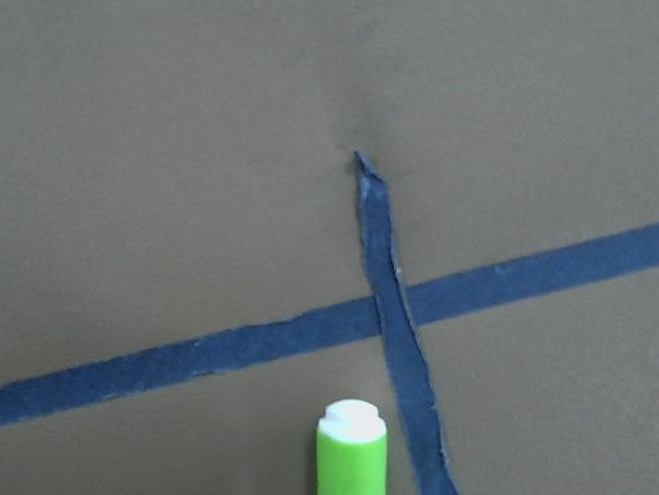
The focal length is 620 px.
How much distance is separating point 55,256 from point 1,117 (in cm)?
3.6

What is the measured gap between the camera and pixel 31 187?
5.79 inches

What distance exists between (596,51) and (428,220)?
0.055 meters

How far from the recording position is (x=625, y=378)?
0.153m

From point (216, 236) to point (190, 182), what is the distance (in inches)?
0.57

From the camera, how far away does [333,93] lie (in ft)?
0.485

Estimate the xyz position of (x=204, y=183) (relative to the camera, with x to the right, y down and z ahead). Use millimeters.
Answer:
(-30, -15, 148)

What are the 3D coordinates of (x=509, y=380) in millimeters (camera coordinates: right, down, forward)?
(44, 32, 152)

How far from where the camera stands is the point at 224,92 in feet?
0.482

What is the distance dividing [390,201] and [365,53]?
35mm

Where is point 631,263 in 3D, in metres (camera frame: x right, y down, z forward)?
(0.072, 0.004, 0.152)

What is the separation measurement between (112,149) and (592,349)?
0.126 meters

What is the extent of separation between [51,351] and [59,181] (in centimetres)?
4.2

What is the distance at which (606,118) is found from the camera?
15.0cm

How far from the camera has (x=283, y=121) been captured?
148 mm

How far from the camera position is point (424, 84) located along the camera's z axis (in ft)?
0.486

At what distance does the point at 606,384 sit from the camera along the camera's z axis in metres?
0.153

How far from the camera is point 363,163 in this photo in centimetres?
14.9
